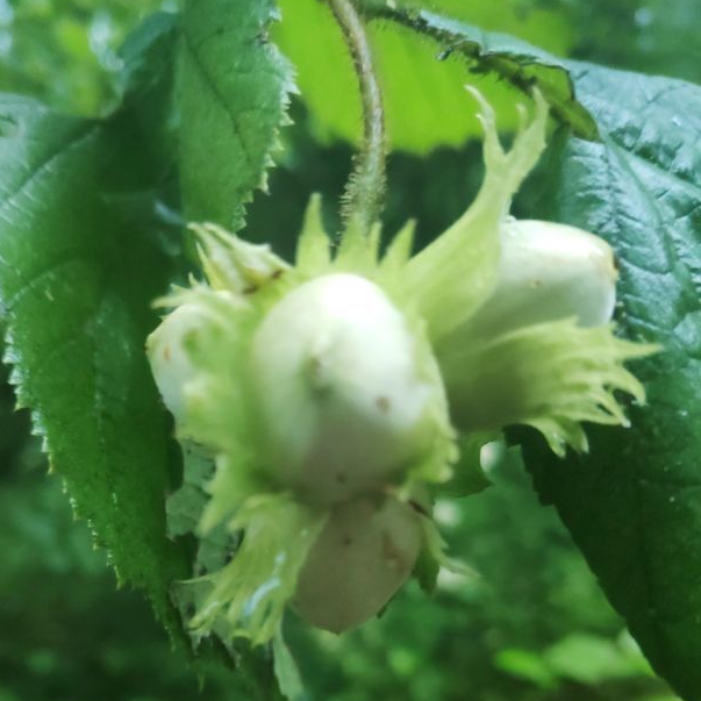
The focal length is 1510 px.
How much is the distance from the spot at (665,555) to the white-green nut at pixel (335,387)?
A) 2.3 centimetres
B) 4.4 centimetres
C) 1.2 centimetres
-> B
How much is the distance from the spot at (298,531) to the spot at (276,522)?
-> 0.2 centimetres
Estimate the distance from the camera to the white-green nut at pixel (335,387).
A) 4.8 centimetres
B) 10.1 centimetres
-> B
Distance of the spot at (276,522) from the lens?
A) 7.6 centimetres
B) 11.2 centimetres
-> B
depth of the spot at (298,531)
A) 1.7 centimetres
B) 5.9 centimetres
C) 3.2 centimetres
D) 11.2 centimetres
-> D
